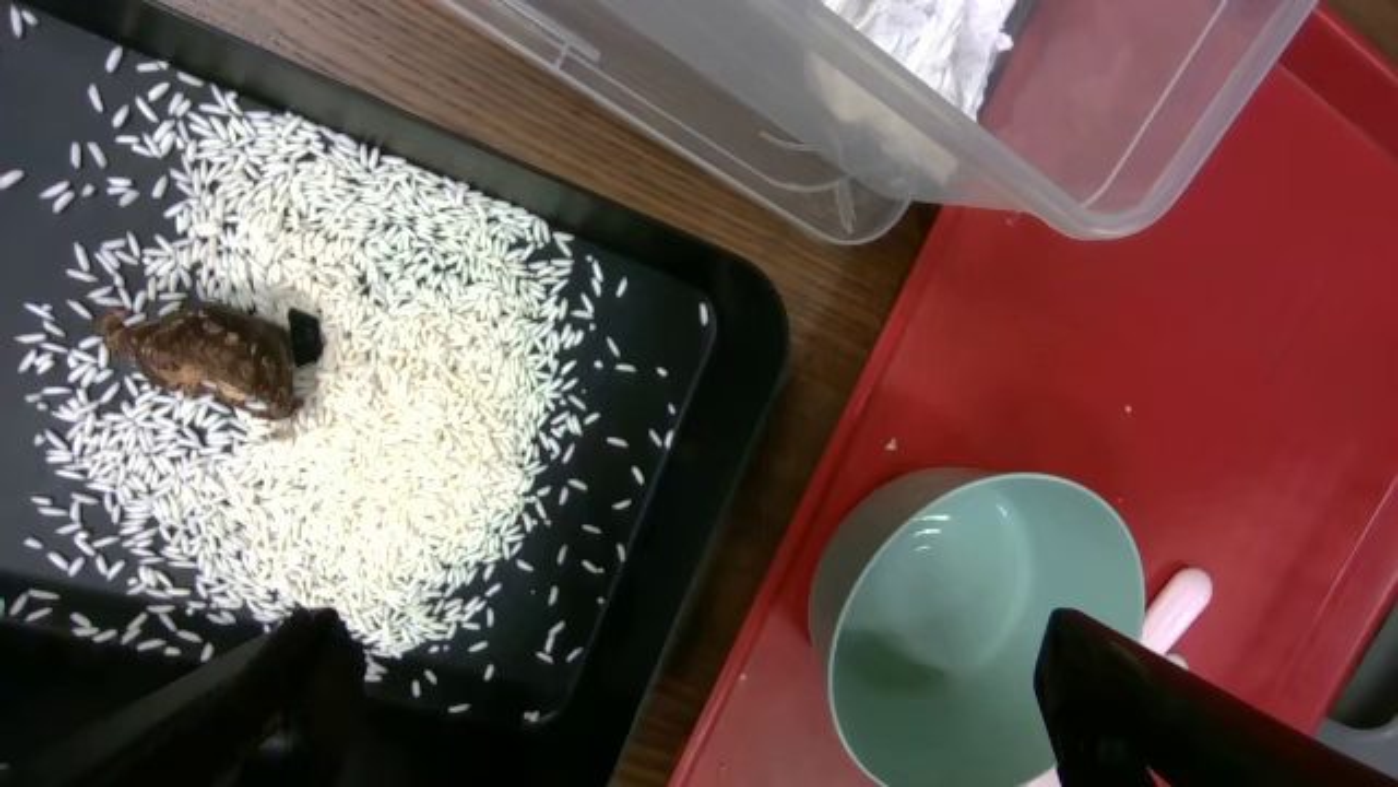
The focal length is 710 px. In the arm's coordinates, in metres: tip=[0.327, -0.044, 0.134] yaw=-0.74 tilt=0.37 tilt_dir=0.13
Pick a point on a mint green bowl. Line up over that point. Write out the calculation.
Mint green bowl: at (968, 549)
Going straight down, the gripper lands at: (590, 422)
Gap right in the image ≈ 0.145 m
Gap up in the image ≈ -0.056 m
Image right, in the arm's axes = (cos(yaw), sin(yaw)) = (cos(-0.74), sin(-0.74)) = (0.738, -0.674)
Image up, in the arm's axes = (-sin(yaw), cos(yaw)) = (0.674, 0.738)
Move = gap right * image right + gap up * image up = 0.145 * (0.738, -0.674) + (-0.056) * (0.674, 0.738) = (0.069, -0.139) m
Goal = tip + move = (0.327, -0.044) + (0.069, -0.139) = (0.396, -0.183) m
Length of the move = sqrt(0.069^2 + (-0.139)^2) = 0.155 m
Lined up before the move (within 0.02 m)? 0.155 >= 0.02, so no
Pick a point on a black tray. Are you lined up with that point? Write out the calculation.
Black tray: at (555, 753)
Going straight down, the gripper lands at: (590, 422)
Gap right in the image ≈ -0.014 m
Gap up in the image ≈ -0.116 m
Image right, in the arm's axes = (cos(yaw), sin(yaw)) = (cos(-0.74), sin(-0.74)) = (0.738, -0.674)
Image up, in the arm's axes = (-sin(yaw), cos(yaw)) = (0.674, 0.738)
Move = gap right * image right + gap up * image up = -0.014 * (0.738, -0.674) + (-0.116) * (0.674, 0.738) = (-0.089, -0.076) m
Goal = tip + move = (0.327, -0.044) + (-0.089, -0.076) = (0.238, -0.120) m
Length of the move = sqrt((-0.089)^2 + (-0.076)^2) = 0.117 m
Lined up (within 0.02 m)? 0.117 >= 0.02, so no
